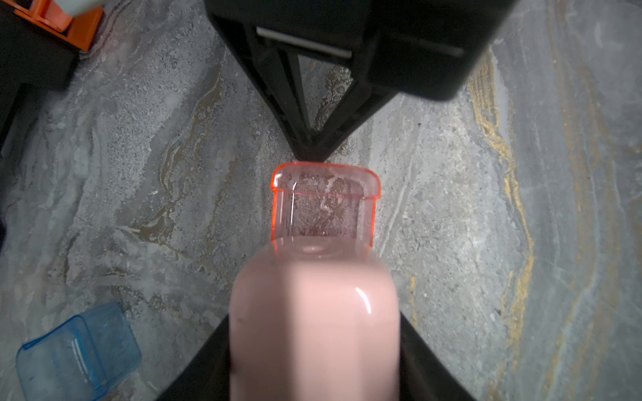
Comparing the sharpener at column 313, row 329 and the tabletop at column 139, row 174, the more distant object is the tabletop.
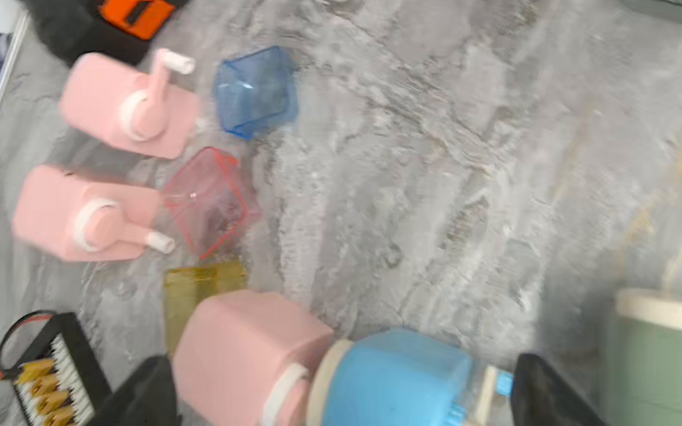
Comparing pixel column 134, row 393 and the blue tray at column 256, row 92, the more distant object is the blue tray at column 256, row 92.
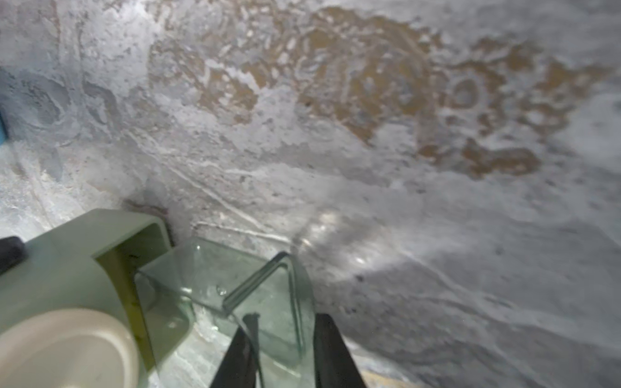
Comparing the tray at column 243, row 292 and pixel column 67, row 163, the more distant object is pixel column 67, row 163.
